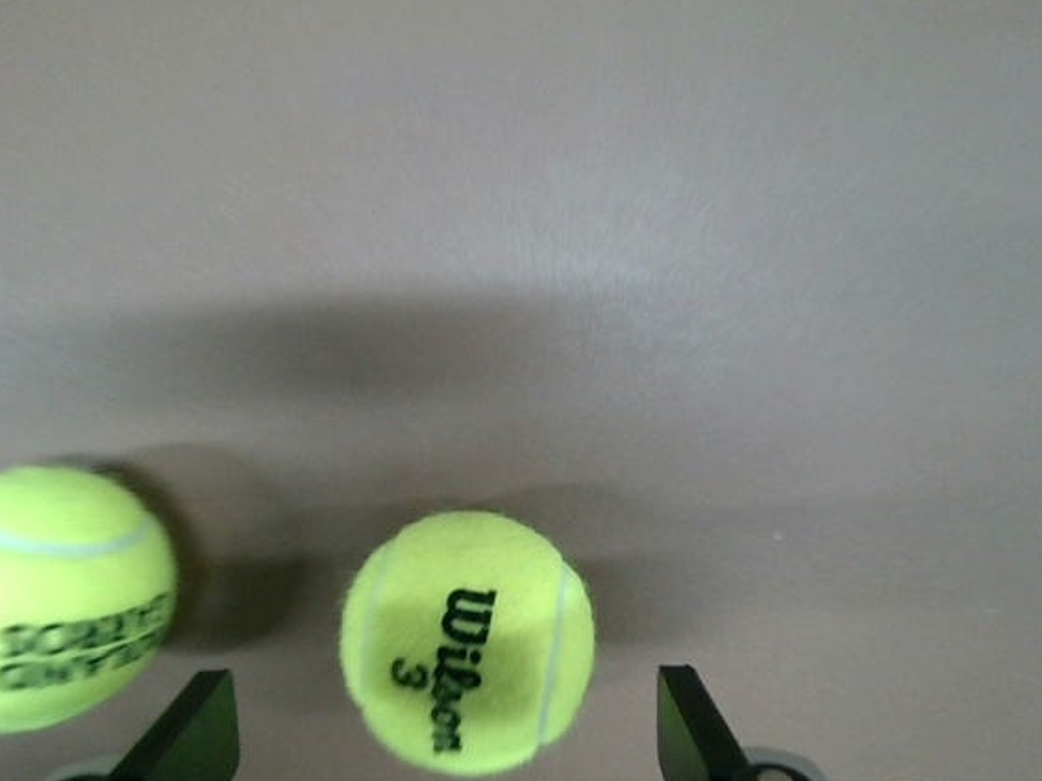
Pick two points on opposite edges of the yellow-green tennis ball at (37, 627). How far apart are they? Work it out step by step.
True span ≈ 6.9 cm
Endpoints: (37, 467), (37, 728)
Span in pixels = 728 - 467 = 261 px
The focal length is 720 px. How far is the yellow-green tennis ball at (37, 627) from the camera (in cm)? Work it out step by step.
Distance from the camera = focal length * true span / span in pixels = 720 * 6.9 / 261 = 19.0 cm
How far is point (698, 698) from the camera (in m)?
0.133
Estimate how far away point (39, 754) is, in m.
0.237
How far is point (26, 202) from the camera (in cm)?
21.2
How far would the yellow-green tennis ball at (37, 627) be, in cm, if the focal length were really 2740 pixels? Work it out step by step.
Distance from the camera = focal length * true span / span in pixels = 2740 * 6.9 / 261 = 72.4 cm
